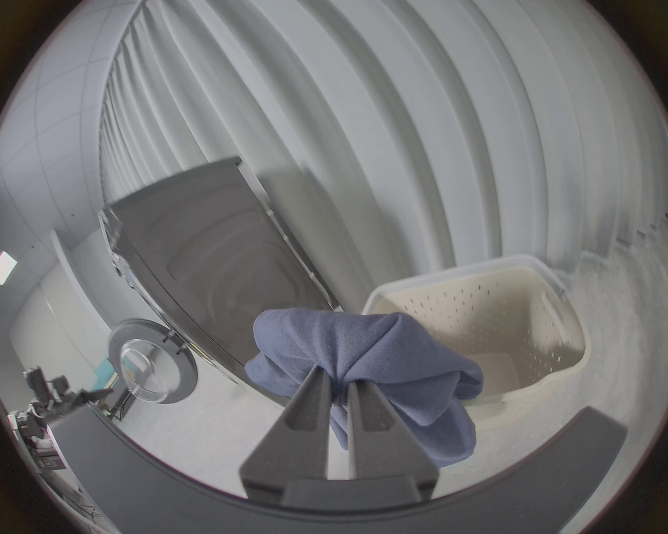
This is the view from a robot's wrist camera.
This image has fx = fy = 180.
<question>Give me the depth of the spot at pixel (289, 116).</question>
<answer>43.1 centimetres</answer>
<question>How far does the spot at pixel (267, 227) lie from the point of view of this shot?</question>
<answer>50.9 centimetres</answer>
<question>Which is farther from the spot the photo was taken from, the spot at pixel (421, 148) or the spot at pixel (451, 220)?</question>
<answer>the spot at pixel (451, 220)</answer>
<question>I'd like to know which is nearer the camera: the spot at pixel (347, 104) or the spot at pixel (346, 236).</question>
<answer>the spot at pixel (347, 104)</answer>
